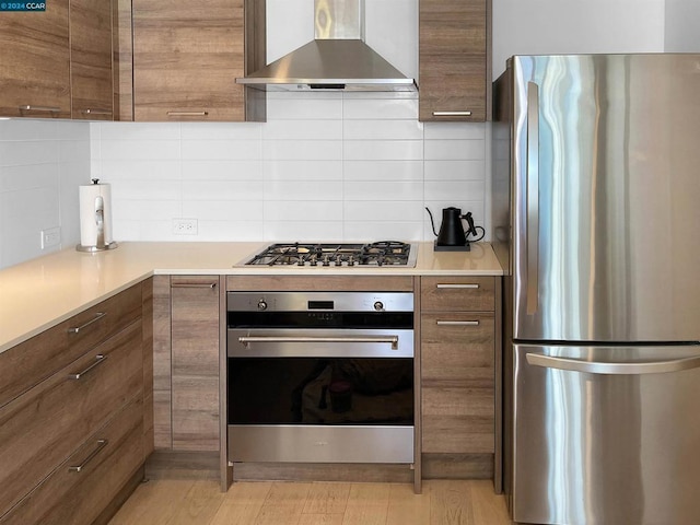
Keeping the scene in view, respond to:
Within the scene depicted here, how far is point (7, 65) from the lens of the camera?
3.11 m

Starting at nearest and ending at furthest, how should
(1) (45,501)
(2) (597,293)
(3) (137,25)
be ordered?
(1) (45,501)
(2) (597,293)
(3) (137,25)

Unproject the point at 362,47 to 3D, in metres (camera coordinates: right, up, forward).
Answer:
(0.05, 0.90, 4.21)

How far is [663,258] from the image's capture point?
3.48 m

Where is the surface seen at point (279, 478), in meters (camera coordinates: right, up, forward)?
(-0.29, -0.88, 4.11)

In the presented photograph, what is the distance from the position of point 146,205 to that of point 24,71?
148cm

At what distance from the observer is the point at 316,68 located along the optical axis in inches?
161

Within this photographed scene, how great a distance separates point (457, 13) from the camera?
4133mm

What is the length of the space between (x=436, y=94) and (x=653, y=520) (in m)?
1.86

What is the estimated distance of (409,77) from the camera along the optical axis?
4.51 meters

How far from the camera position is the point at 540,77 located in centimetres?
345

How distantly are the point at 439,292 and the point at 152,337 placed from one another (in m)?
1.13

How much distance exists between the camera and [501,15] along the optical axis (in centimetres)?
446

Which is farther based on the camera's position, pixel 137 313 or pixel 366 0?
pixel 366 0

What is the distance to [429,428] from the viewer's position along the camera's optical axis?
3982mm

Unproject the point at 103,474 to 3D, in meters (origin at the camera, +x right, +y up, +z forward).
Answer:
(-0.83, -0.71, 3.40)

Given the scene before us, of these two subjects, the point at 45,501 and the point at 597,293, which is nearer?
the point at 45,501

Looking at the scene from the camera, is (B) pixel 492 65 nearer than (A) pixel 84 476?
No

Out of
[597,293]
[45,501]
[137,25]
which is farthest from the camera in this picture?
[137,25]

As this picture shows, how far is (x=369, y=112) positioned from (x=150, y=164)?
1032 mm

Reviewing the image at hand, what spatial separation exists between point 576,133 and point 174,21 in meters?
1.77

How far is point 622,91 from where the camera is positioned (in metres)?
3.42

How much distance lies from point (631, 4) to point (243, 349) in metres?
2.27
